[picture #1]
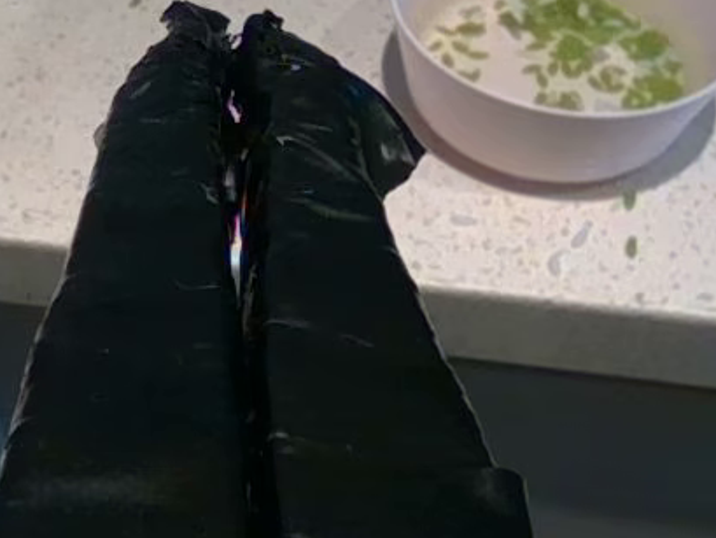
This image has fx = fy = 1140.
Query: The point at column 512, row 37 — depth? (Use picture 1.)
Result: 44.8 centimetres
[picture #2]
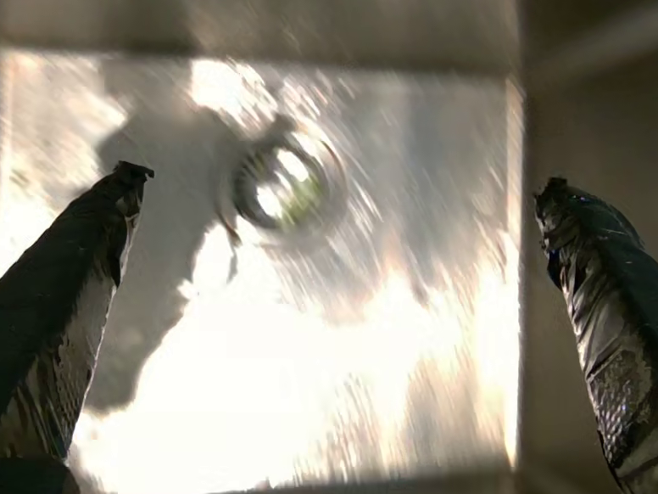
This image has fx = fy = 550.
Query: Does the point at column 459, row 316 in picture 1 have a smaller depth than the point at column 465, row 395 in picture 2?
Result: yes
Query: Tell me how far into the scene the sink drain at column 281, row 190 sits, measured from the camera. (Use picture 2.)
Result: 49.7 centimetres
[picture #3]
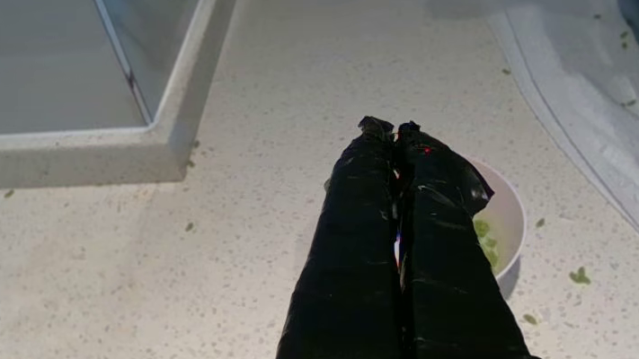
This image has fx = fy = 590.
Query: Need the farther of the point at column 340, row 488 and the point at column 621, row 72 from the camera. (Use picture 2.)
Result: the point at column 340, row 488
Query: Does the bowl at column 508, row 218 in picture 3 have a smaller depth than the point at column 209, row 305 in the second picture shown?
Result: yes
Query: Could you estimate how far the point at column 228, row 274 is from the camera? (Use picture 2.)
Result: 49.0 centimetres
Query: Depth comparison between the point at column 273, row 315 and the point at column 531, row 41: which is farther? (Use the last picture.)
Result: the point at column 531, row 41
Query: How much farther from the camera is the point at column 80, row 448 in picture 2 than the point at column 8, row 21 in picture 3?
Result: 8.1 centimetres
